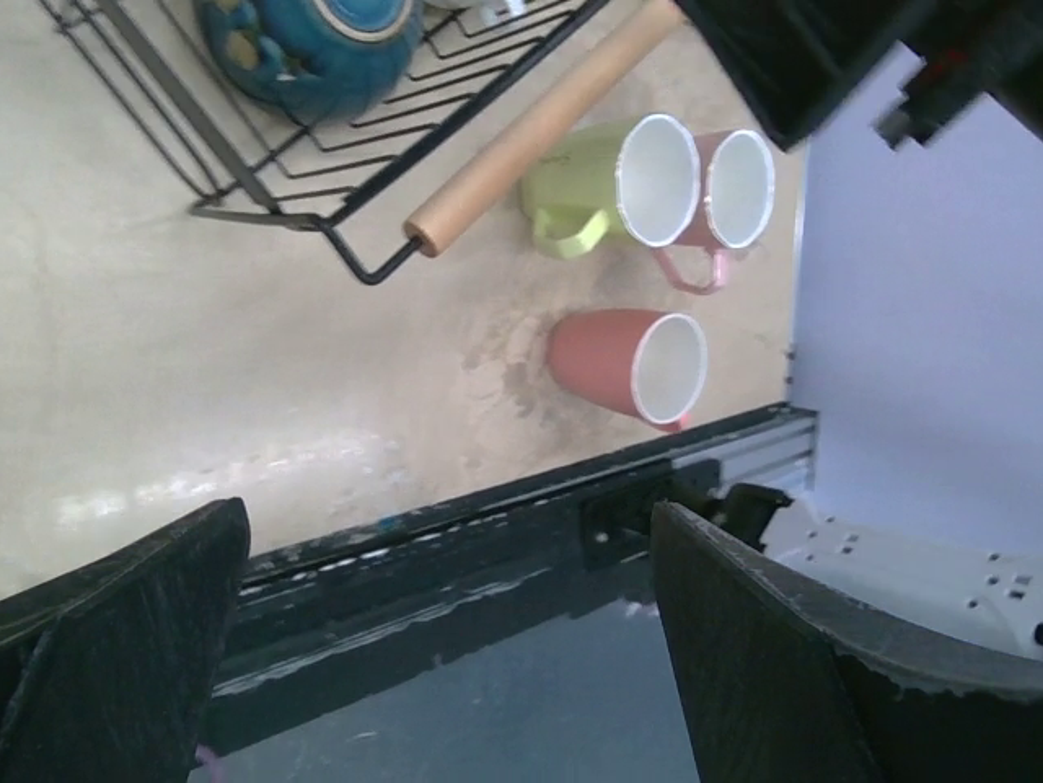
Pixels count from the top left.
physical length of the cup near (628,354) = 0.122 m
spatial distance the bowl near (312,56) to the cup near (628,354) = 0.279 m
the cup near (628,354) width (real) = 0.078 m
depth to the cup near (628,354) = 0.496 m
